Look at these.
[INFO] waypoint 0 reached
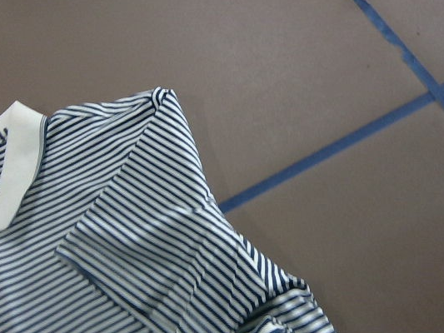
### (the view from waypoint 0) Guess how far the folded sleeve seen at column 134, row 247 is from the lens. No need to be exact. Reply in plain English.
Relative to the camera, the folded sleeve seen at column 134, row 247 sits at a depth of 307 mm.

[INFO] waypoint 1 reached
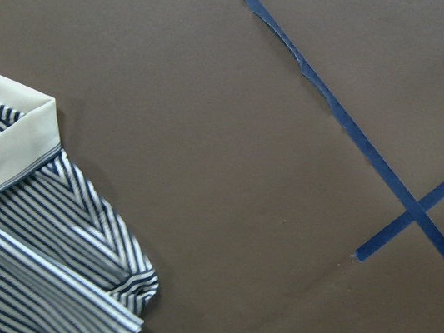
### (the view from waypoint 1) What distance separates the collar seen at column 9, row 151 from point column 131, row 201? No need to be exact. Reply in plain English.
distance from the collar seen at column 9, row 151 to point column 131, row 201 is roughly 99 mm

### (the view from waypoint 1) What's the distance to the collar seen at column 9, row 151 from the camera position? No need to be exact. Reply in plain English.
Looking through the camera, the collar seen at column 9, row 151 is about 300 mm away.

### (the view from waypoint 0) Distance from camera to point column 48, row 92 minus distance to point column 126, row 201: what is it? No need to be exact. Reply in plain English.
The difference in camera distance, point column 48, row 92 minus point column 126, row 201, is 80 mm.

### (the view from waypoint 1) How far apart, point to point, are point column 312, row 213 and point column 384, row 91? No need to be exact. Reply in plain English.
In the real scene, point column 312, row 213 and point column 384, row 91 are separated by 114 mm, point to point.

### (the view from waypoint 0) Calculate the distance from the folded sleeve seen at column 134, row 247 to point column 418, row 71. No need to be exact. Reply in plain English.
Straight-line distance, the folded sleeve seen at column 134, row 247 to point column 418, row 71: 283 mm.

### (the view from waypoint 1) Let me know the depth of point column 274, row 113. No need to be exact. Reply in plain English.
The camera is separated from point column 274, row 113 by 310 mm.

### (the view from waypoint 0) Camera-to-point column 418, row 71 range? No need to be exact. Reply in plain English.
The estimated depth of point column 418, row 71 from the camera is 329 mm.

